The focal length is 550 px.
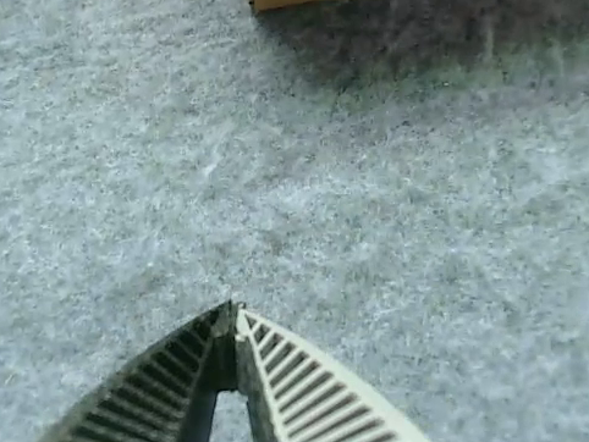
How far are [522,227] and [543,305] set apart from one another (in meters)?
0.022

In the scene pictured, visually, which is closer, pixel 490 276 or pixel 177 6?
pixel 490 276

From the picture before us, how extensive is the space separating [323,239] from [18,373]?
0.092 meters

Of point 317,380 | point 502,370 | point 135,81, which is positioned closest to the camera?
point 317,380

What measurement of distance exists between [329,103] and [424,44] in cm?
3.6

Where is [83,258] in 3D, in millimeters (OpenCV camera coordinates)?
(-61, 11, 157)

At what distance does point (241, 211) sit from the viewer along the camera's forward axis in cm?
16.0

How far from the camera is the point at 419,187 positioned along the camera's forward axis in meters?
0.163

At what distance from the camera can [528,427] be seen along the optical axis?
144mm

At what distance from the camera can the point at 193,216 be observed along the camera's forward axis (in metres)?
0.160

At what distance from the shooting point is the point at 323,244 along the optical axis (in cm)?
15.8

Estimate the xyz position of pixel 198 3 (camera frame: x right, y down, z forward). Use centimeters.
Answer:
(-3.1, -7.1, 18.1)

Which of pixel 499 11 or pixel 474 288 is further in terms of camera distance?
pixel 499 11

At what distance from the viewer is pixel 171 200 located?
16.1 cm

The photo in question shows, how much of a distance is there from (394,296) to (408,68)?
71 mm

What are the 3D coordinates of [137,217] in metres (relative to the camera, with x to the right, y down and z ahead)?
(-0.046, -0.001, 0.160)

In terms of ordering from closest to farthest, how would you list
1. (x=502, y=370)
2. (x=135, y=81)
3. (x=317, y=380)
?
(x=317, y=380)
(x=502, y=370)
(x=135, y=81)

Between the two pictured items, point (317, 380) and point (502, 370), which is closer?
point (317, 380)

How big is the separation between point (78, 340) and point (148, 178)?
1.98 inches

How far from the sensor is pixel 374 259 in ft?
0.513

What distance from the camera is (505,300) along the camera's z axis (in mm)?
153

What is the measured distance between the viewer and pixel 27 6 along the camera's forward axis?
0.181m
